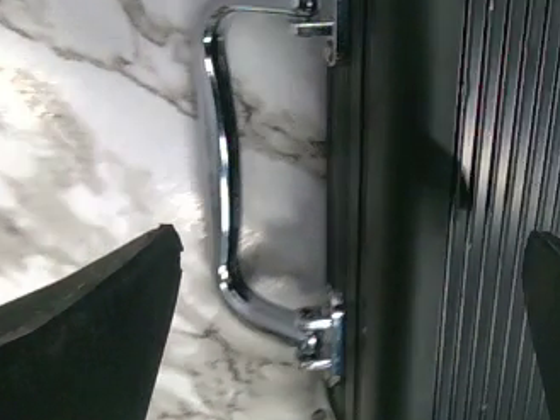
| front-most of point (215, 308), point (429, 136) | point (429, 136) |
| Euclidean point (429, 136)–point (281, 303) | 0.104 metres |
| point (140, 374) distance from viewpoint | 0.133 metres |
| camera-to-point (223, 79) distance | 0.195 metres |
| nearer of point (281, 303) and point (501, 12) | point (501, 12) |
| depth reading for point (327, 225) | 0.215 metres |
